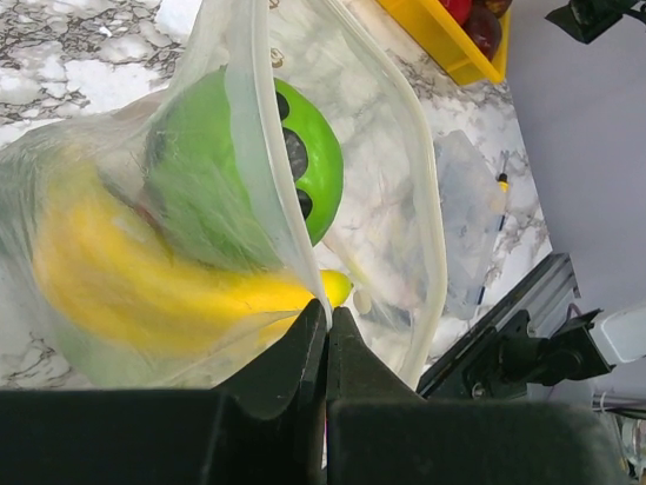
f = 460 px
20 centimetres: is the spot at pixel (82,77) farther than that from the camera?
(A) Yes
(B) No
Answer: A
Depth reading at the spot at pixel (461,280)?
(A) 80.5 centimetres
(B) 38.3 centimetres
(C) 55.5 centimetres
(D) 26.5 centimetres
Answer: C
how about the spot at pixel (291,218), is it farther than 28 centimetres from the camera
(A) Yes
(B) No
Answer: B
What's the depth to the spot at pixel (54,8)?
(A) 32.5 centimetres
(B) 15.1 centimetres
Answer: A
Where along the depth axis is the spot at pixel (197,133), counting from the camera?
(A) 32.9 centimetres
(B) 15.2 centimetres
Answer: B
Of the spot at pixel (513,135) and the spot at pixel (14,484), which has the smaller depth?
(A) the spot at pixel (513,135)
(B) the spot at pixel (14,484)
Answer: B
